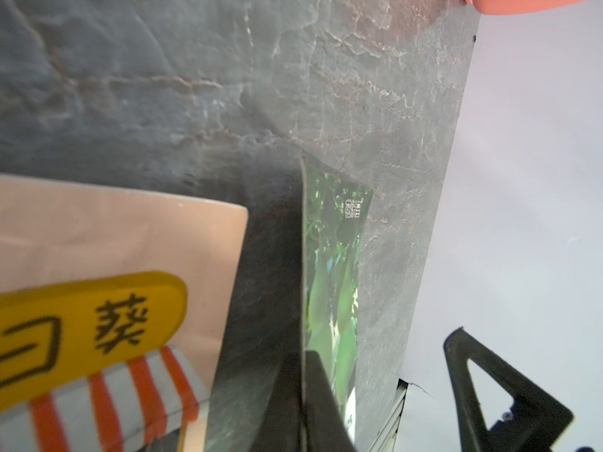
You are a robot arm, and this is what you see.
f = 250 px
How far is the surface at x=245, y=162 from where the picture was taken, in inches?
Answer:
3.4 in
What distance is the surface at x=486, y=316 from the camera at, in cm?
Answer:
36.6 cm
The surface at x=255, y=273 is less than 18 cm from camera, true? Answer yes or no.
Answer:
yes
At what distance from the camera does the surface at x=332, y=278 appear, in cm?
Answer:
14.0 cm
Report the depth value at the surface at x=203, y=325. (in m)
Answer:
0.082 m
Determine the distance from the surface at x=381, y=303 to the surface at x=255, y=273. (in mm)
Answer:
166 mm
